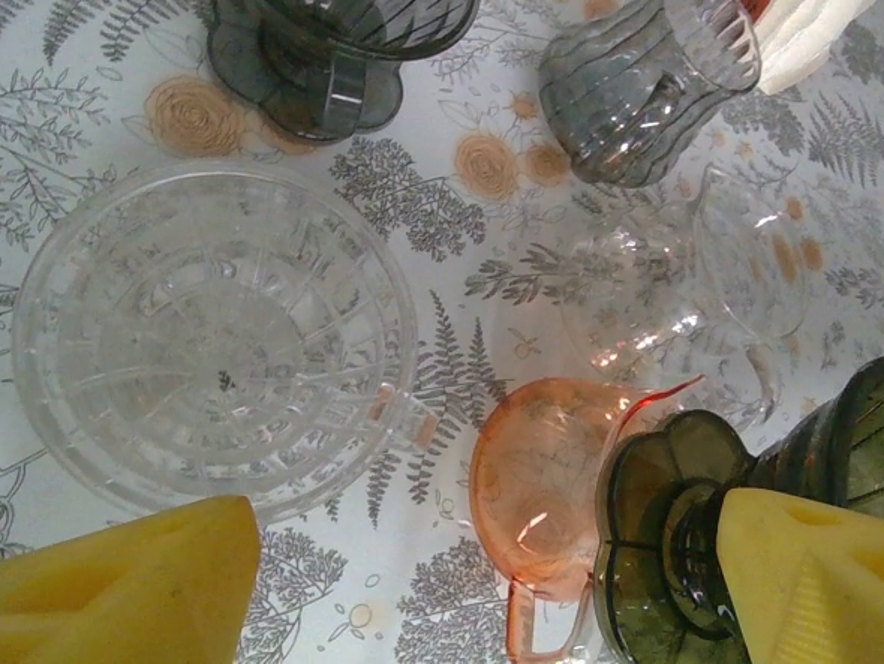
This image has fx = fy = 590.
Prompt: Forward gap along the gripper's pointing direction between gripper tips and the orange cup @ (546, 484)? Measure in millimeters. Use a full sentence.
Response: Projected onto the approach axis, the distance from the fingertips to the orange cup @ (546, 484) comes to 158 millimeters.

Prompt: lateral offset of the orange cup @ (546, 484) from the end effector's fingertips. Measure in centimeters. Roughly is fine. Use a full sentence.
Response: The lateral move that lines the hand up with the orange cup @ (546, 484) is 3 centimeters right.

